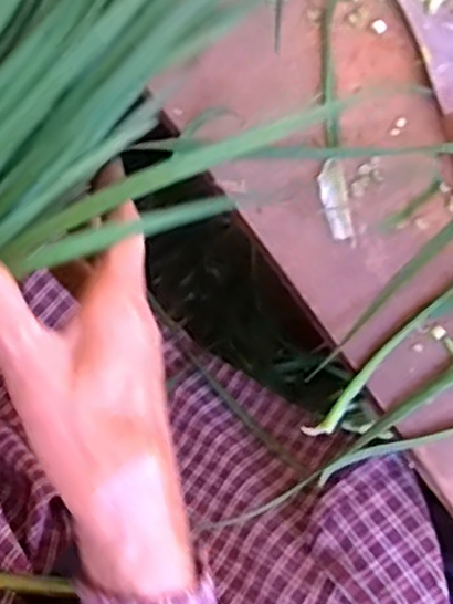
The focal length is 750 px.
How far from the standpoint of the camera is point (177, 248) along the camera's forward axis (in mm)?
774

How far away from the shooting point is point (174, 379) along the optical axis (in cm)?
52.5

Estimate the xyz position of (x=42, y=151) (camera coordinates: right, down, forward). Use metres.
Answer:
(-0.075, -0.062, 0.297)

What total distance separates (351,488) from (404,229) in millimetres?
143

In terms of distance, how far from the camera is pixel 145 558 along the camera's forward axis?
0.864 ft

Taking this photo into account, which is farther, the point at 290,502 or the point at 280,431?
the point at 280,431

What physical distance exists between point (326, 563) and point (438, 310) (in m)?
0.144

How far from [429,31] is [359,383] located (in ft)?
0.676

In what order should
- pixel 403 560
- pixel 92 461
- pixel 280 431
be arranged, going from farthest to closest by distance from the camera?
pixel 280 431, pixel 403 560, pixel 92 461

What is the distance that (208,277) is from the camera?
0.770 meters

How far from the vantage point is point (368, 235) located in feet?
1.379

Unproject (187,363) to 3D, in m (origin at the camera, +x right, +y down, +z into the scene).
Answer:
(-0.030, 0.043, 0.540)

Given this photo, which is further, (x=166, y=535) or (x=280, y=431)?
(x=280, y=431)

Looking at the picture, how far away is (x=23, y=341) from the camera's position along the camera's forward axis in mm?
262

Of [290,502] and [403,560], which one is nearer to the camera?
[403,560]

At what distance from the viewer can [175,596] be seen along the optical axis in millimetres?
264

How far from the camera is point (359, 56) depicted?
449 millimetres

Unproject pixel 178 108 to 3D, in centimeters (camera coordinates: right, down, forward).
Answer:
(-2.8, -11.0, 42.2)

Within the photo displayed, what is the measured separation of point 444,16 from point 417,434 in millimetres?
237

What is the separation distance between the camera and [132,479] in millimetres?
266

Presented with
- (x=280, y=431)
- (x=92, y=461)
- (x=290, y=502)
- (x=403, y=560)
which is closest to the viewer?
(x=92, y=461)

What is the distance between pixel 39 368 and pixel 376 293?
211mm

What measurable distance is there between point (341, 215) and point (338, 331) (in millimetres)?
64
